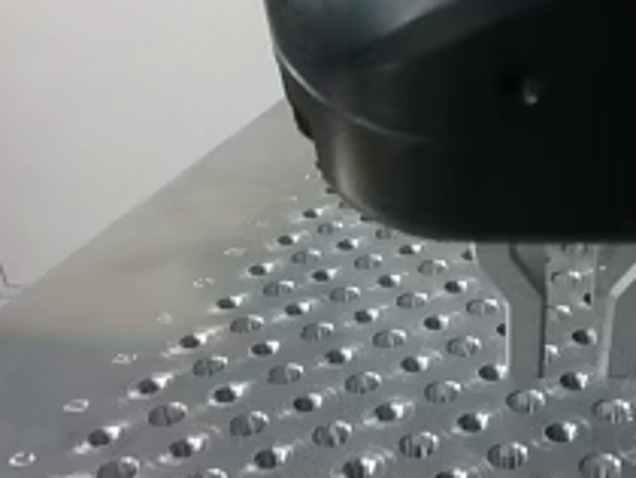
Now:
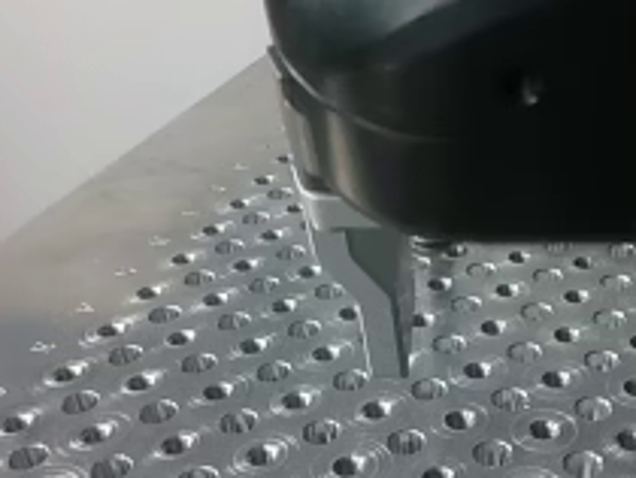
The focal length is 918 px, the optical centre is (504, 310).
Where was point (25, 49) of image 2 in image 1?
[69, 72]
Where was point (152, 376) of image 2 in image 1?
[240, 388]
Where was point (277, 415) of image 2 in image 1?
[370, 428]
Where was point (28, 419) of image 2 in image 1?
[115, 431]
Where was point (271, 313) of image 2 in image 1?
[353, 322]
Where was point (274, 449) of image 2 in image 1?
[371, 463]
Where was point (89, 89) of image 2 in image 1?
[131, 110]
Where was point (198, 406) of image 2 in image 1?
[288, 419]
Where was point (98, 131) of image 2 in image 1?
[140, 152]
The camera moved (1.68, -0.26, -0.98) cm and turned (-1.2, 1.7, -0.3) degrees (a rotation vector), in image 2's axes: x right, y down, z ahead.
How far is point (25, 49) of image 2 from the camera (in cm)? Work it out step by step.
Same point in image 1: (69, 72)
Lens distortion: small
Corrected for the turn = (69, 72) rotated by (1.2, -1.7, 0.3) degrees = (34, 45)
Shift in x = 34 - 25 = 9 px, too small to triangulate
Estimated depth ≈ 136.7 cm
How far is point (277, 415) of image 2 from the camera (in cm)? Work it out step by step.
Same point in image 1: (370, 428)
Lens distortion: small
Corrected for the turn = (370, 428) rotated by (1.2, -1.7, 0.3) degrees = (342, 408)
Shift in x = 342 - 277 = 65 px
Pixels from centre = 342 - 504 = -162 px
Depth = (focal length * move right - pixels from centre * move ahead) / shift = (918 * 1.68 - (-162) * (-0.98)) / 65 = (1542.24 - 158.76) / 65 = 1383.48 / 65 = 21.3 cm
